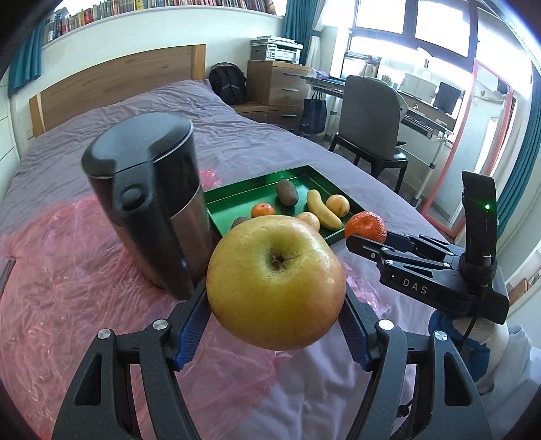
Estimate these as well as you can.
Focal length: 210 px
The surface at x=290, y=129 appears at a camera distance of 1867 millimetres.
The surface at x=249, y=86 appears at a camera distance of 1639 millimetres.
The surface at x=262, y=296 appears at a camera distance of 74 millimetres.
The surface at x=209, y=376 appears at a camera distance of 198 millimetres.
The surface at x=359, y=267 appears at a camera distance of 333 millimetres.
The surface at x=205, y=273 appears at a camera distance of 321 millimetres.
